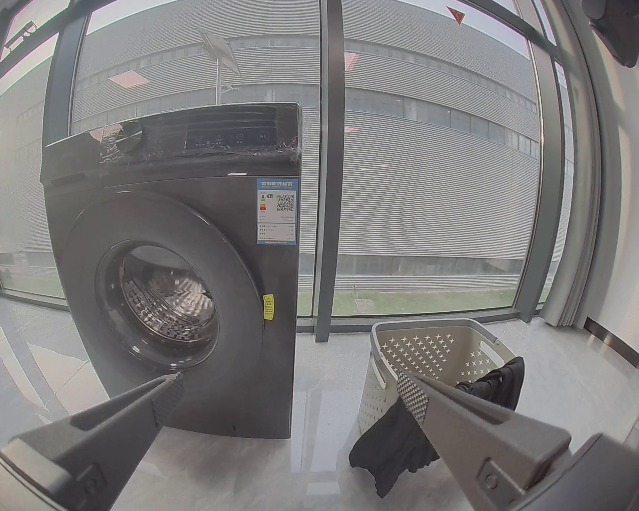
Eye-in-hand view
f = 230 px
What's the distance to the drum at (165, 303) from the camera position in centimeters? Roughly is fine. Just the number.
45

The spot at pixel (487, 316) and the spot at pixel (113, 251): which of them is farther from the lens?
spot at pixel (487, 316)

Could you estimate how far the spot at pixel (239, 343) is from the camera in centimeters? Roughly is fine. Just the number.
40

